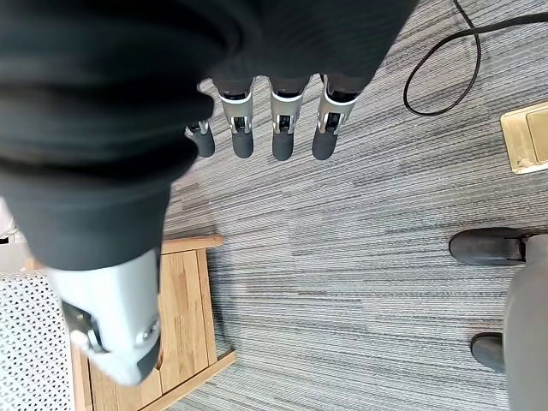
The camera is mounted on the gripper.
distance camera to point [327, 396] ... 66.1 centimeters
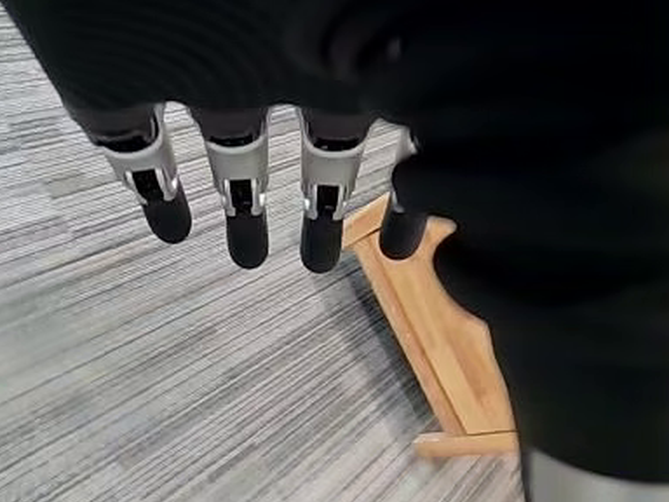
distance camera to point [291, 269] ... 80.3 centimeters
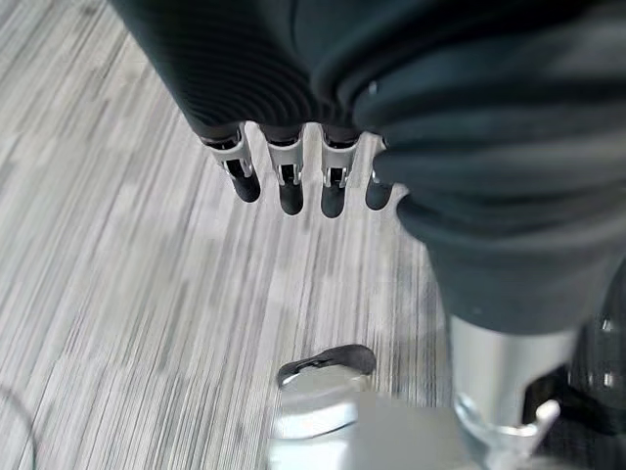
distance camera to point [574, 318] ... 6.6 centimeters
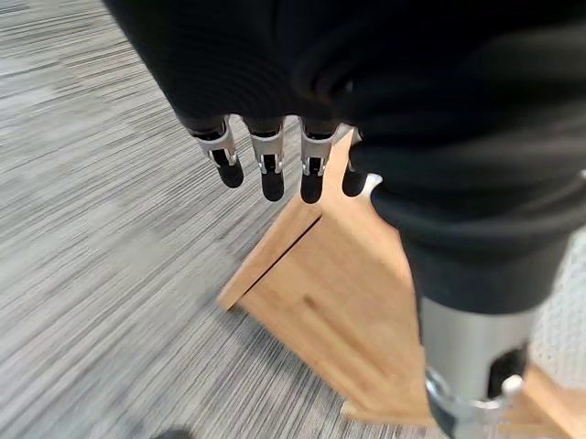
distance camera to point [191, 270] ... 61.0 centimeters
